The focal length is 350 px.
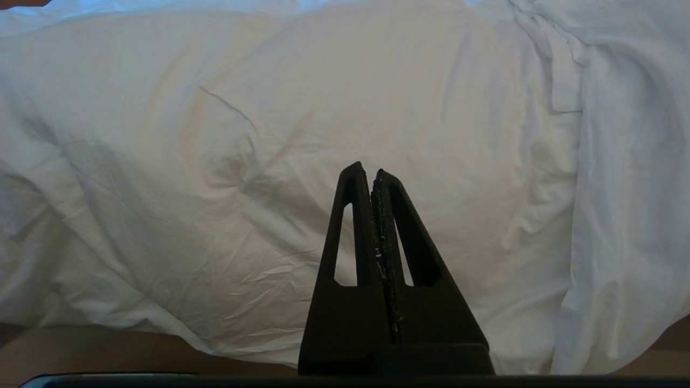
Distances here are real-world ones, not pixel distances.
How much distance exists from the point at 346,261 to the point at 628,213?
0.262m

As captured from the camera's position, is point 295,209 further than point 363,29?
No

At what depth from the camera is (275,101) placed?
0.385 meters

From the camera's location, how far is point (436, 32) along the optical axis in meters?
0.457

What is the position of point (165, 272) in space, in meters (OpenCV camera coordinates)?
(-0.210, 0.089, 0.398)

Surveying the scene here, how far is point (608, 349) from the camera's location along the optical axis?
30.9cm

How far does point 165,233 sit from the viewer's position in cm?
37.8

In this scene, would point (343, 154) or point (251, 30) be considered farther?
point (251, 30)

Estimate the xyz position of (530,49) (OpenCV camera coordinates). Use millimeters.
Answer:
(219, -175, 412)

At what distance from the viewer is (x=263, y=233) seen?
1.273 ft

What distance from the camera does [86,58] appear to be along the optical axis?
410 mm

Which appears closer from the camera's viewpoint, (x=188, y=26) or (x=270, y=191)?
(x=270, y=191)

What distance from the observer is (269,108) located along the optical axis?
381mm

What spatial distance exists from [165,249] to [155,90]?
181 millimetres

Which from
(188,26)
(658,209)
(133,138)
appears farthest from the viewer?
(188,26)

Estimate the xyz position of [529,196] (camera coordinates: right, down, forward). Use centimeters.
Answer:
(18.2, 0.1, 34.7)

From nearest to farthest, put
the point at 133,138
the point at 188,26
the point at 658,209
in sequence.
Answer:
the point at 658,209 → the point at 133,138 → the point at 188,26

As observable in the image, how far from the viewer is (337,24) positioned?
48.2 centimetres

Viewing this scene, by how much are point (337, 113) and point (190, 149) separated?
164 mm

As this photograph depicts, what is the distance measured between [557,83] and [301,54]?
29.3cm

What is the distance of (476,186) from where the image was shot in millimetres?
343

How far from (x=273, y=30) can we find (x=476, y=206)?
1.165ft

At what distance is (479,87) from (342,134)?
162 mm
